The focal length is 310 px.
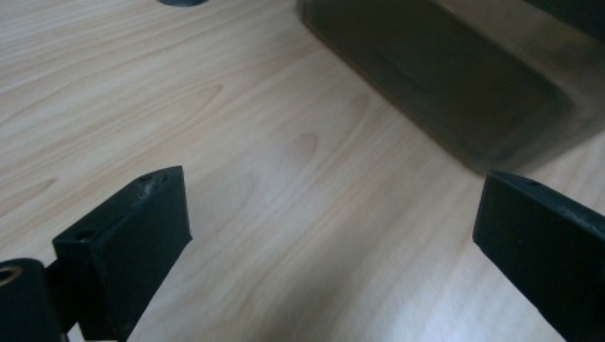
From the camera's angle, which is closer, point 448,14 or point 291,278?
point 291,278

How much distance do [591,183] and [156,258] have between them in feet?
0.771

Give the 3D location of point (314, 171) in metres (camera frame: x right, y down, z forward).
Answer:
(0.006, 0.000, 0.165)

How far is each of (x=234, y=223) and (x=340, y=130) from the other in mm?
81

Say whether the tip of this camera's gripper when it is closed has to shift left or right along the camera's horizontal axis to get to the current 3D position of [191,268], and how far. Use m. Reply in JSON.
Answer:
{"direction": "left", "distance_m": 0.057}

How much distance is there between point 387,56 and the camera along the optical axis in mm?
221

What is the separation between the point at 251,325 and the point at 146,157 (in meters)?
0.097

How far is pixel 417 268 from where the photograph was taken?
0.144 metres

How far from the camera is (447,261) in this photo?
0.147 metres

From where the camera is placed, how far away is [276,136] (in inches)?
6.86

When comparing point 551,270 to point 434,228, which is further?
point 434,228

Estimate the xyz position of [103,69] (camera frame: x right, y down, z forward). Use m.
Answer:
(-0.120, -0.062, 0.185)

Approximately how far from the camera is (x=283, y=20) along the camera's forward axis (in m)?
0.230

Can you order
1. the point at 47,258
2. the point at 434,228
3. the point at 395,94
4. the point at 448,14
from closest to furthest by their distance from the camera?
1. the point at 47,258
2. the point at 434,228
3. the point at 395,94
4. the point at 448,14

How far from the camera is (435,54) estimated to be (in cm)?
22.9

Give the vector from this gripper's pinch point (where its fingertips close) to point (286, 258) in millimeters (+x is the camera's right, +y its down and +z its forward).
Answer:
(-17, 32, 26)

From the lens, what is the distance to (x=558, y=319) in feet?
0.223

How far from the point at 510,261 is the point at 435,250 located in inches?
2.87

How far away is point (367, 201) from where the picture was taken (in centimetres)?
16.0

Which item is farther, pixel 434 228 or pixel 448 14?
pixel 448 14

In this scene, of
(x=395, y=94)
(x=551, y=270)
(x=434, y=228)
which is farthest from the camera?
(x=395, y=94)

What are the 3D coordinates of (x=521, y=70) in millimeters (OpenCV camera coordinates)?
(165, -76, 231)

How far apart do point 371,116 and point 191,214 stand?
11.8cm

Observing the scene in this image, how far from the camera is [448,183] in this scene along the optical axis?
0.172 meters

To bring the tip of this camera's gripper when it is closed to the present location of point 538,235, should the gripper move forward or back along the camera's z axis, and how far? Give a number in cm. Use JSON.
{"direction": "back", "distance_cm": 4.2}

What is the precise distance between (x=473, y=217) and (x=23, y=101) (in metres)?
0.248

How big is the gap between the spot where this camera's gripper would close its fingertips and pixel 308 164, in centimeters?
5.5
